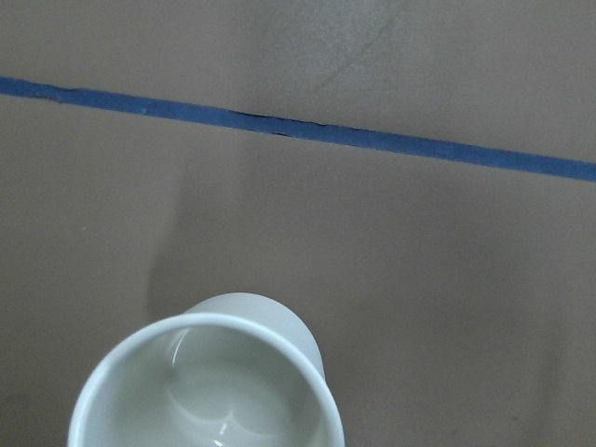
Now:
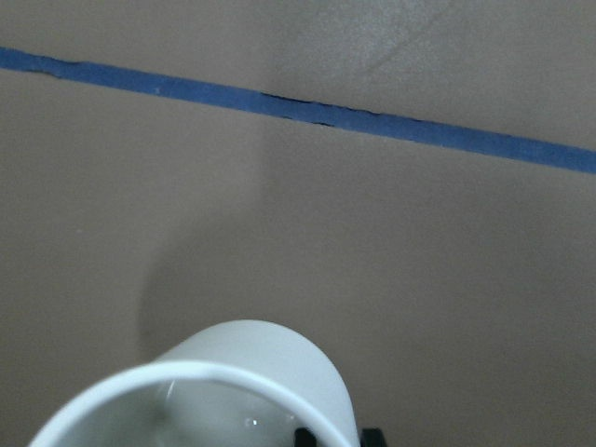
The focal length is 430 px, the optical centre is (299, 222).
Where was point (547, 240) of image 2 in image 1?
[459, 220]
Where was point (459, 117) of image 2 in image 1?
[388, 126]
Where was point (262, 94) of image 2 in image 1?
[230, 111]
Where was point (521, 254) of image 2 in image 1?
[440, 232]
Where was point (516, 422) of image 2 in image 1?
[440, 363]
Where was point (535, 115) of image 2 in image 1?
[447, 122]
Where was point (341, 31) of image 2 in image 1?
[292, 58]
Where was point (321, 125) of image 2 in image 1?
[279, 135]
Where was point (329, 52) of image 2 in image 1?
[283, 76]
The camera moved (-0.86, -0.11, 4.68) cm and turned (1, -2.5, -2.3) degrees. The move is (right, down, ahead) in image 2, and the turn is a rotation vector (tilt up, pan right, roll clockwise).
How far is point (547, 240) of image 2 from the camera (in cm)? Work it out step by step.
In image 1: (459, 220)
Lens distortion: small
Corrected for the turn = (459, 220) rotated by (-1, 2.5, 2.3) degrees = (481, 234)
Parallax in x = 481 - 547 = -66 px
Pixels from centre = 481 - 299 = 182 px
Depth = (focal length * move right - pixels from centre * move ahead) / parallax = (430 * (-0.86) - 182 * 4.68) / (-66) = (-369.8 - 851.76) / (-66) = -1221.56 / (-66) = 18.5 cm
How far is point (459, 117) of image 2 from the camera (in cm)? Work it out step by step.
In image 1: (388, 126)
Lens distortion: small
Corrected for the turn = (388, 126) rotated by (-1, 2.5, 2.3) degrees = (411, 137)
Parallax in x = 411 - 459 = -48 px
Pixels from centre = 411 - 299 = 112 px
Depth = (focal length * move right - pixels from centre * move ahead) / parallax = (430 * (-0.86) - 112 * 4.68) / (-48) = (-369.8 - 524.16) / (-48) = -893.96 / (-48) = 18.6 cm
